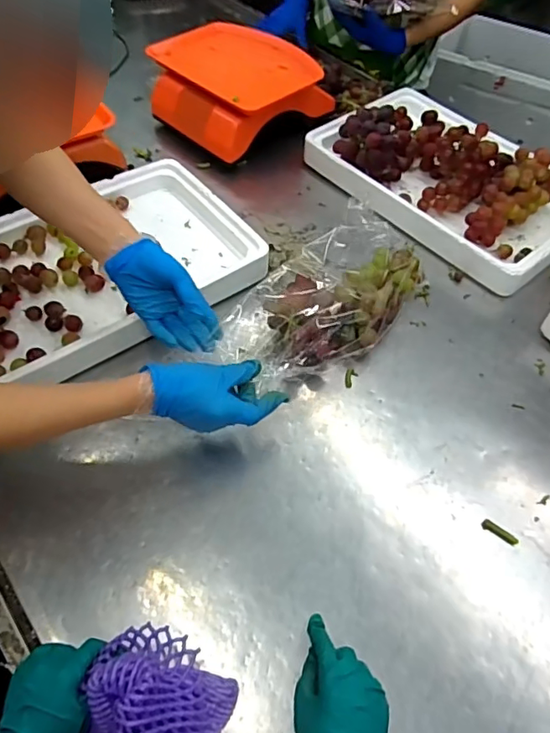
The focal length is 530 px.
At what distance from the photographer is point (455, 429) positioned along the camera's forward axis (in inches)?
27.28

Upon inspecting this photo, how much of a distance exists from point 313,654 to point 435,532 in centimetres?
19.5

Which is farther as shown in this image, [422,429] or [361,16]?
[361,16]

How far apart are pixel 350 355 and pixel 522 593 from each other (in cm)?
35.5

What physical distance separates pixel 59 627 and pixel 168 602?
0.109 metres

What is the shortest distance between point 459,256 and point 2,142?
0.682m

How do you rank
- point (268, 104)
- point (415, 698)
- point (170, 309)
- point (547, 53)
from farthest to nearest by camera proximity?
point (547, 53) → point (268, 104) → point (170, 309) → point (415, 698)

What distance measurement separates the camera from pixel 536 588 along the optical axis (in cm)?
57.7

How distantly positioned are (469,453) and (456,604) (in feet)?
0.618

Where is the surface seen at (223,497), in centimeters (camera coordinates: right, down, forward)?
(-6.1, 15.5, 62.2)

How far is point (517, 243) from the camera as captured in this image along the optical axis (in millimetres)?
931

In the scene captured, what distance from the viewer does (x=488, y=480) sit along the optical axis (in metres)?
0.651

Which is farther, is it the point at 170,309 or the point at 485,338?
the point at 485,338

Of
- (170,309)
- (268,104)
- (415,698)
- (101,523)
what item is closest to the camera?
(415,698)

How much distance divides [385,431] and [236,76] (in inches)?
29.73

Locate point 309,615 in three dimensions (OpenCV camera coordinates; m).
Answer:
(0.036, 0.257, 0.547)

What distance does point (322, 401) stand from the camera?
2.333ft

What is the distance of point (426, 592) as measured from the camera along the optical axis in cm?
56.7

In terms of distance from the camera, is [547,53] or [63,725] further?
[547,53]

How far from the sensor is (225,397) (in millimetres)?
570

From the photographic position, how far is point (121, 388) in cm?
54.7

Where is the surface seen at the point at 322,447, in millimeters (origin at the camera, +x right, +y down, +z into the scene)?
(60, 102, 665)

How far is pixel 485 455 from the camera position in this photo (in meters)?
0.672
